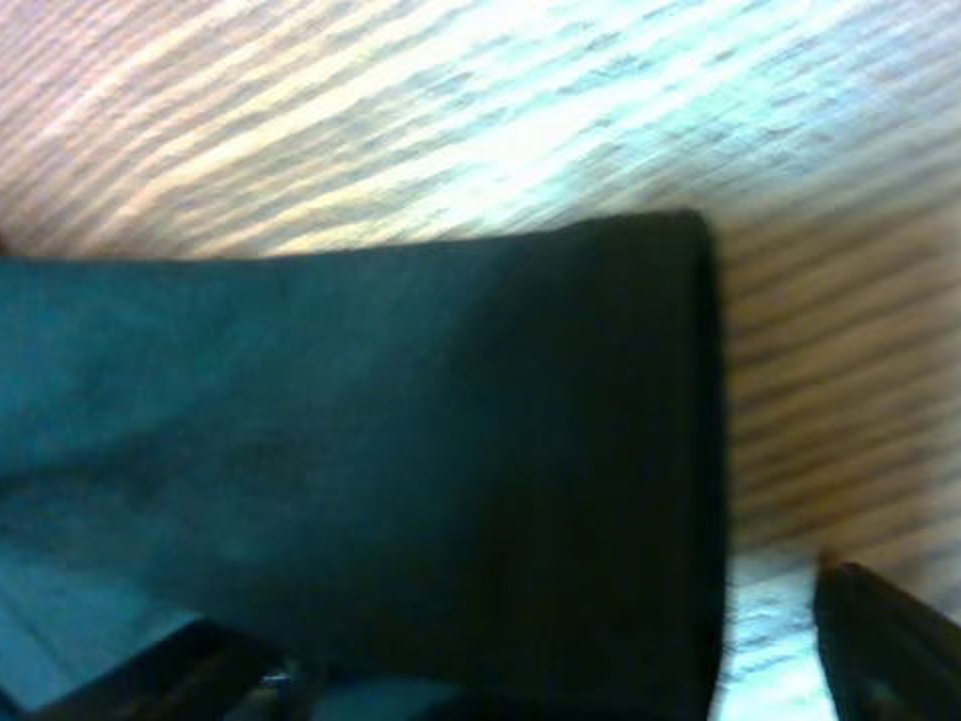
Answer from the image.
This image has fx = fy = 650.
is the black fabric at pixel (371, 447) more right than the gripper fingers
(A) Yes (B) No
B
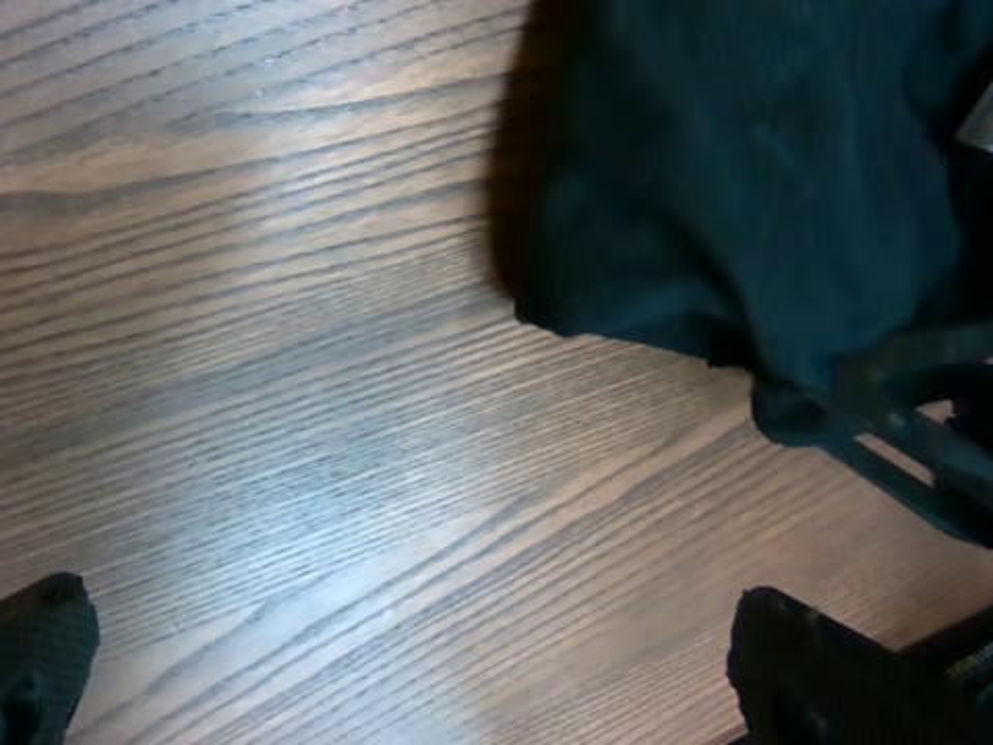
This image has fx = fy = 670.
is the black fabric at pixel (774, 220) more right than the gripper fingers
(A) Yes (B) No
A
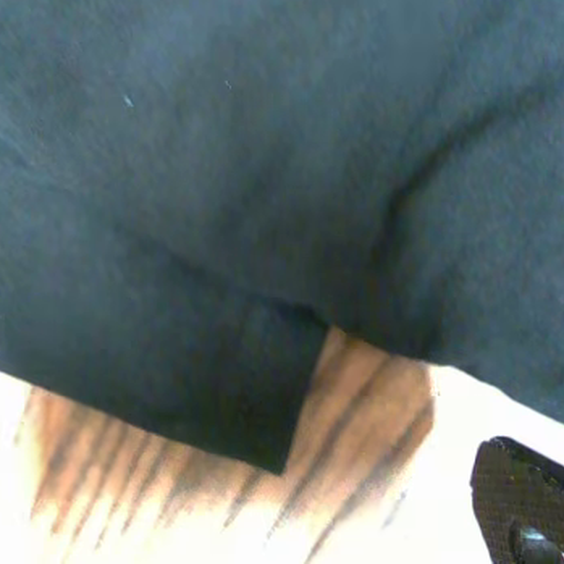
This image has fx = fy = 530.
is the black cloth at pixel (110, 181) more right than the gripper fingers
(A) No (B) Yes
A
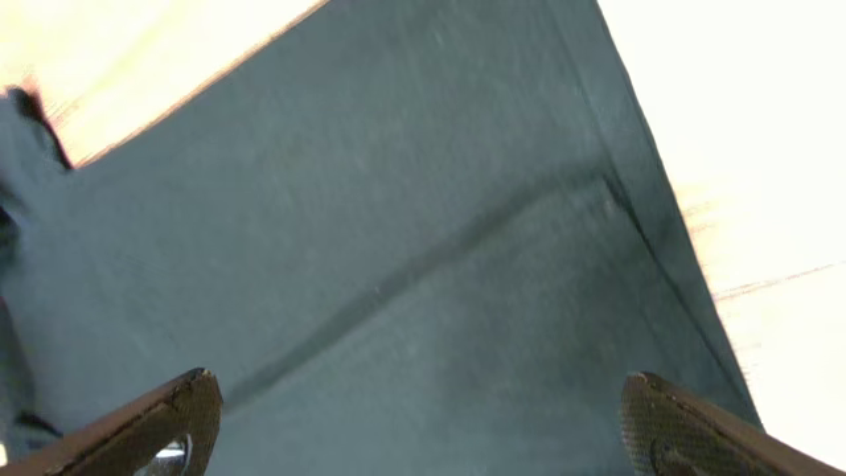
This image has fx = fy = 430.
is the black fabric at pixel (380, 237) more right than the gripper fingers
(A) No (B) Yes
A
